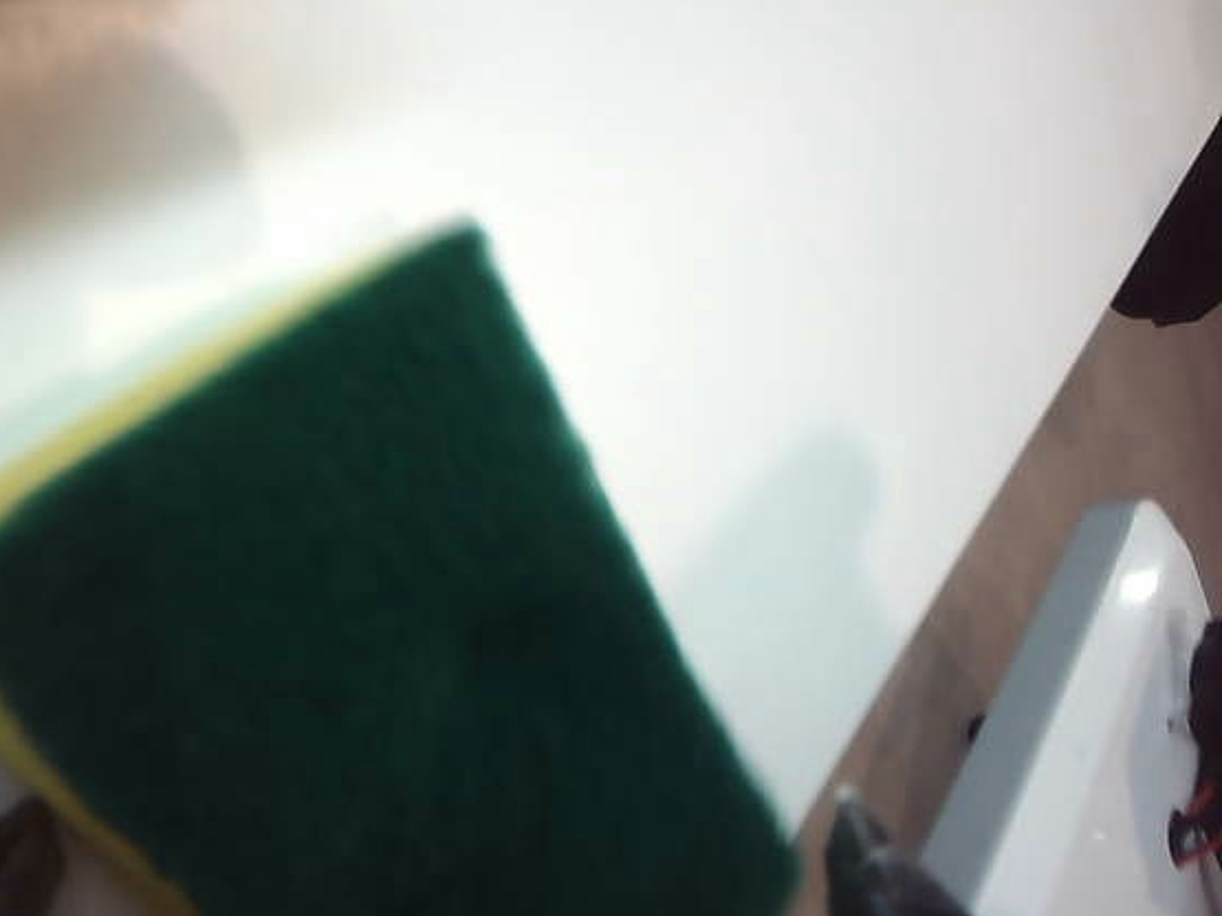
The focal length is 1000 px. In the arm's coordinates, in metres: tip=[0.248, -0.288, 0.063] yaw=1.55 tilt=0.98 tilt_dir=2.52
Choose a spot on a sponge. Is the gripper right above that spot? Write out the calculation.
Sponge: pixel (344, 633)
Spot straight below the gripper: (294, 806)
Error right in the image ≈ 0.005 m
Error up in the image ≈ 0.020 m
Image right, in the arm's axes = (cos(yaw), sin(yaw)) = (cos(1.55), sin(1.55)) = (0.021, 1.000)
Image up, in the arm's axes = (-sin(yaw), cos(yaw)) = (-1.000, 0.021)
Move = error right × image right + error up × image up = 0.005 × (0.021, 1.000) + 0.020 × (-1.000, 0.021) = (-0.020, 0.005) m
Goal = tip + move = (0.248, -0.288) + (-0.020, 0.005) = (0.228, -0.283) m
Length of the move = √((-0.020)² + 0.005²) = 0.021 m
Lined up (within 0.02 m)? 0.021 ≥ 0.02, so no
